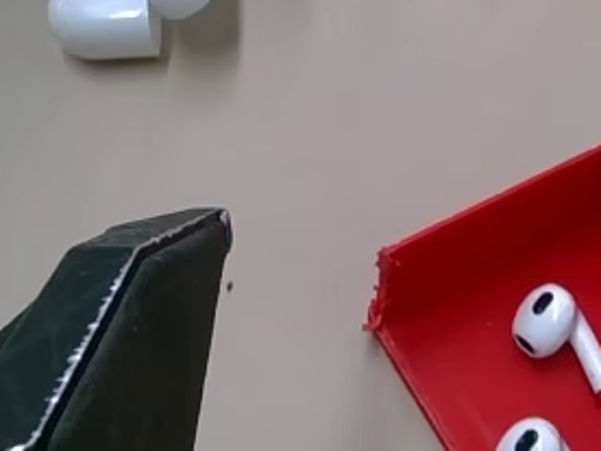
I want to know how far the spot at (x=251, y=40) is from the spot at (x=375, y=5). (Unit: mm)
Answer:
41 mm
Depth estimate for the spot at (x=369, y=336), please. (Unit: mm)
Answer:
210 mm
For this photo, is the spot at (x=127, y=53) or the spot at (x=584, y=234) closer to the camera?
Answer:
the spot at (x=584, y=234)
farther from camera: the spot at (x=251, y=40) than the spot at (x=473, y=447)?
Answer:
yes
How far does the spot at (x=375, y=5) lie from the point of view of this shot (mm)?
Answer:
270 mm
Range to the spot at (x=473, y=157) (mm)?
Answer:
236 mm
